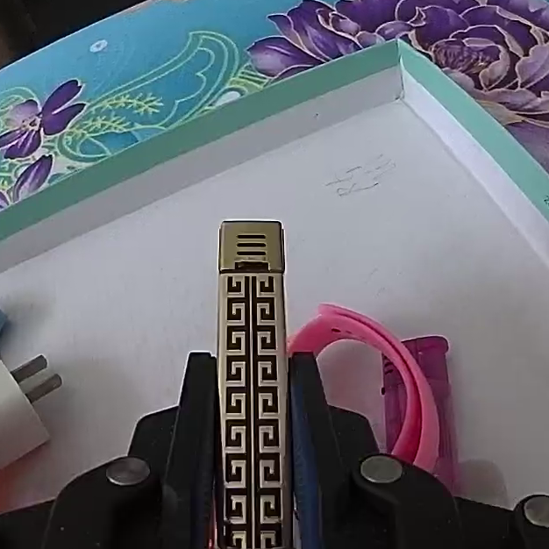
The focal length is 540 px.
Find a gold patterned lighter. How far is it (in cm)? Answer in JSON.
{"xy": [253, 524], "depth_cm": 9.4}
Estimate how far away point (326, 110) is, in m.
0.231
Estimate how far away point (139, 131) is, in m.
0.276
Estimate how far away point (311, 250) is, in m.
0.197
